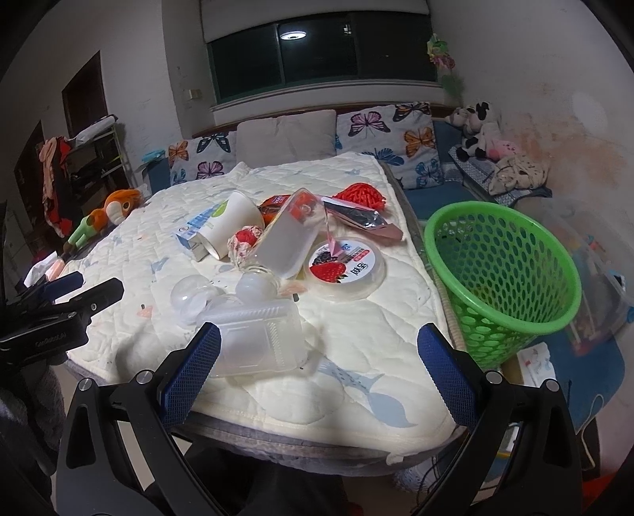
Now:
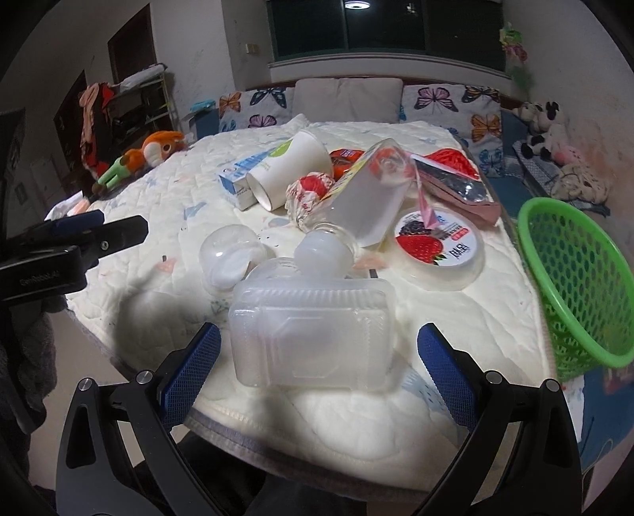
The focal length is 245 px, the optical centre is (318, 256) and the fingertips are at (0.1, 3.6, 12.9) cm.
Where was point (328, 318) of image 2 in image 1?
[251, 326]
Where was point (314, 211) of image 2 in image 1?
[247, 257]
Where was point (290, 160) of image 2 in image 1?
[228, 218]
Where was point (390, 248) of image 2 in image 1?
[307, 276]
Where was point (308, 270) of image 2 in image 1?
[246, 301]
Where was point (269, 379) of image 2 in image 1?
[225, 373]
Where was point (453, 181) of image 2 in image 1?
[359, 212]
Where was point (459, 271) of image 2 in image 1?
[362, 284]
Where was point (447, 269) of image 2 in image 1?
[350, 284]
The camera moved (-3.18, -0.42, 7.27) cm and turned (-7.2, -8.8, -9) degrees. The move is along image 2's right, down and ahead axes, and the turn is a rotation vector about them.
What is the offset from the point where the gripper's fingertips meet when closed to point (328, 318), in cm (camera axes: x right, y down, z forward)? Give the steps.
Same point in image 1: (251, 326)
Lens distortion: too large to triangulate
Depth: about 10.6 cm
Right of the camera = (x - centre x) * depth / focal length = (328 - 318) * 10.6 / 245 = 0.4 cm
Down from the camera = (y - centre y) * depth / focal length = (318 - 256) * 10.6 / 245 = 2.7 cm
Offset = (right, down, depth) - fingertips = (0.4, 2.7, 10.6) - (0.1, 3.6, 12.9) = (0.3, -0.9, -2.3) cm
Would the fingertips close on that exact spot? maybe
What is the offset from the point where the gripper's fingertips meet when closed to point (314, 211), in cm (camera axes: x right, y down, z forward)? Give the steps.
Same point in image 1: (247, 257)
Lens distortion: too large to triangulate
Depth: about 19.2 cm
Right of the camera = (x - centre x) * depth / focal length = (314 - 318) * 19.2 / 245 = -0.3 cm
Down from the camera = (y - centre y) * depth / focal length = (211 - 256) * 19.2 / 245 = -3.5 cm
Offset = (right, down, depth) - fingertips = (-0.3, -3.5, 19.2) - (0.1, 3.6, 12.9) = (-0.4, -7.1, 6.3) cm
Would the fingertips close on that exact spot? no
